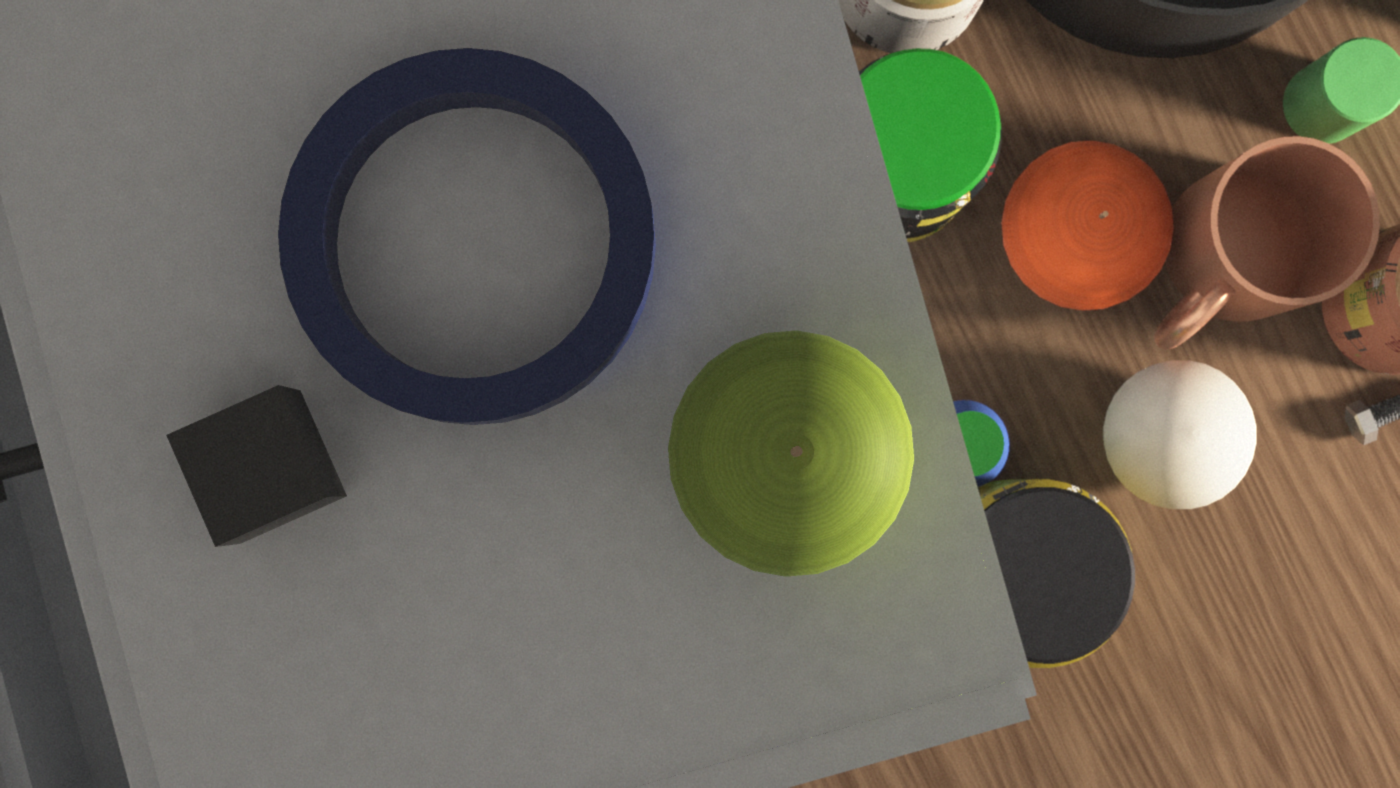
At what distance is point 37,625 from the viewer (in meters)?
0.772

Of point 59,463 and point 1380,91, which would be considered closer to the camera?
point 59,463

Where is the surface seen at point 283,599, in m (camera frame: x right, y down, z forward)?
(-0.114, 0.056, 0.598)

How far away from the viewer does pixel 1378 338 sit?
1.027 metres

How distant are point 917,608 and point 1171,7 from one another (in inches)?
18.93

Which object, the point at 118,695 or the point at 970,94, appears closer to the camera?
the point at 118,695

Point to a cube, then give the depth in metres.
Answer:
(256, 465), 0.567 metres

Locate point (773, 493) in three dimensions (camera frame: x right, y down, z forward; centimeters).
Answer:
(1.8, 2.5, 54.2)

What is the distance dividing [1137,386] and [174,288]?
1.864 ft

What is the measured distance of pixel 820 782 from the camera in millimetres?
1089

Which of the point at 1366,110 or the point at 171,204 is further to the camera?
the point at 1366,110

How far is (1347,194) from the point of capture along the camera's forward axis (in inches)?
40.36

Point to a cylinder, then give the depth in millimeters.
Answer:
(1344,90), 1034 millimeters

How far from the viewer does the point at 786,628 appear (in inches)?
23.53

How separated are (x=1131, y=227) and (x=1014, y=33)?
5.39 inches

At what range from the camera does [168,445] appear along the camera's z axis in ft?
1.967

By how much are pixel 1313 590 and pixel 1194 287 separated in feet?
0.544

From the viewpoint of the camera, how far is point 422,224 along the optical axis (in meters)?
0.602

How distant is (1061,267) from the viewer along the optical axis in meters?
1.034
